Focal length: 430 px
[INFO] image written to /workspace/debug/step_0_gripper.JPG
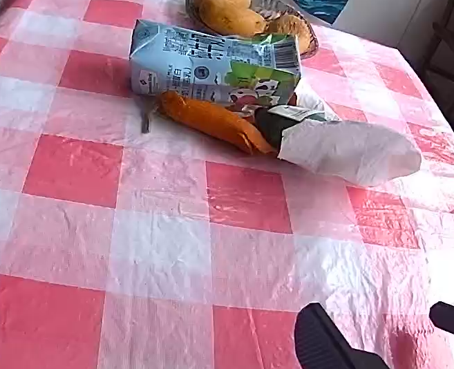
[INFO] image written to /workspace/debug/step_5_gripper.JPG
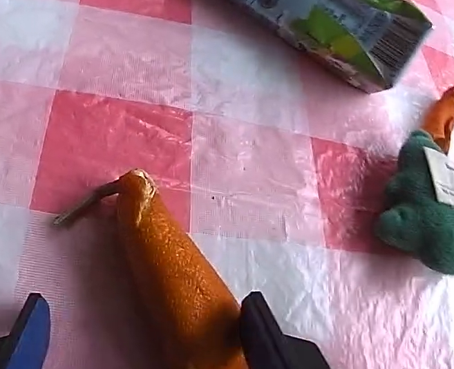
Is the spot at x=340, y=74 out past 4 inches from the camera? Yes.
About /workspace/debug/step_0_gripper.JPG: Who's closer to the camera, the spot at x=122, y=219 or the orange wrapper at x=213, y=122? The spot at x=122, y=219.
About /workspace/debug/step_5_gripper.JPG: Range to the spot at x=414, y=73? 10.1 inches.
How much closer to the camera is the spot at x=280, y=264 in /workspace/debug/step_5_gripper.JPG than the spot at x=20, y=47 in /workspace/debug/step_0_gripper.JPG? 6.2 inches.
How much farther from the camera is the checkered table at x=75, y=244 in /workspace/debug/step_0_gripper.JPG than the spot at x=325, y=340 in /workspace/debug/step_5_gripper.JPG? 2.5 inches.
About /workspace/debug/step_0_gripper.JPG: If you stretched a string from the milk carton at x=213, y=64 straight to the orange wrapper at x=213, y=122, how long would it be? 1.7 inches.
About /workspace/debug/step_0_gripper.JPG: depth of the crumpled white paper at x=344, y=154 10.9 inches.
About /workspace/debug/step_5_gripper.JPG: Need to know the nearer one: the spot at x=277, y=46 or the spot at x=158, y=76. The spot at x=158, y=76.
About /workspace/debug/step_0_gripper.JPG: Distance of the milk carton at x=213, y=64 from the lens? 11.7 inches.
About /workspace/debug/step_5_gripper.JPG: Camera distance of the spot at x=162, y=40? 7.5 inches.
